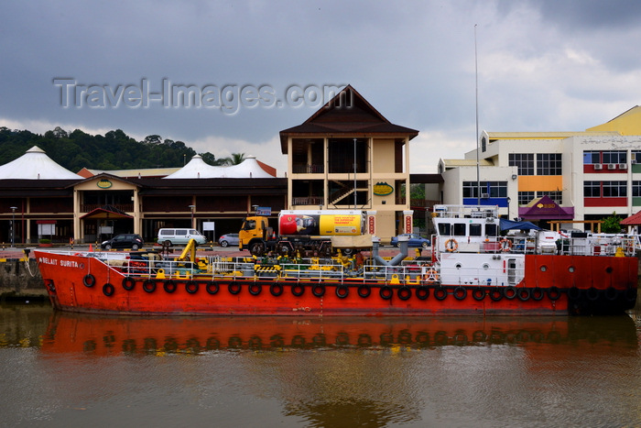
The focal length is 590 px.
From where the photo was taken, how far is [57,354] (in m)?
20.1

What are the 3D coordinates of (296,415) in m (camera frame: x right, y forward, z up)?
(-0.60, 14.51, -4.96)

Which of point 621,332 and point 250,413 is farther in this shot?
point 621,332

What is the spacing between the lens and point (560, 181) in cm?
5600

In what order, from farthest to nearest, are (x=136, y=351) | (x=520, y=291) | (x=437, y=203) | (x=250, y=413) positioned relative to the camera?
(x=437, y=203), (x=520, y=291), (x=136, y=351), (x=250, y=413)

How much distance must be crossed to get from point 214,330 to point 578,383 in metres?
13.2

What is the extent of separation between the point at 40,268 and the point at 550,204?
137 feet

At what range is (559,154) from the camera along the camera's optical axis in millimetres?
56312

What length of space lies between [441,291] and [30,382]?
15627 mm

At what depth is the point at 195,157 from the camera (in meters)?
76.7

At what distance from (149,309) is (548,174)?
43.4 meters

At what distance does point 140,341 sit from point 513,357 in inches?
519

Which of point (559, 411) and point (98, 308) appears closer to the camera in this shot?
point (559, 411)

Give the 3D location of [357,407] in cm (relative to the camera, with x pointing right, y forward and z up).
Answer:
(94, 1495, -491)

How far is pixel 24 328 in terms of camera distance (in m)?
24.3

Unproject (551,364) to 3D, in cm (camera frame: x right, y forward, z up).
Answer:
(743, 1891, -482)

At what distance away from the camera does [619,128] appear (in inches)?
2445

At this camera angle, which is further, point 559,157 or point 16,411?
point 559,157

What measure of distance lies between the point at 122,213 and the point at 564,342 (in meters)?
44.8

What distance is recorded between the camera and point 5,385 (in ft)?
54.6

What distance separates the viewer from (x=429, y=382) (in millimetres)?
16875

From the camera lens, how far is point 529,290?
2464 centimetres

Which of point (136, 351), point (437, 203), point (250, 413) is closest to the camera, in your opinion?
point (250, 413)
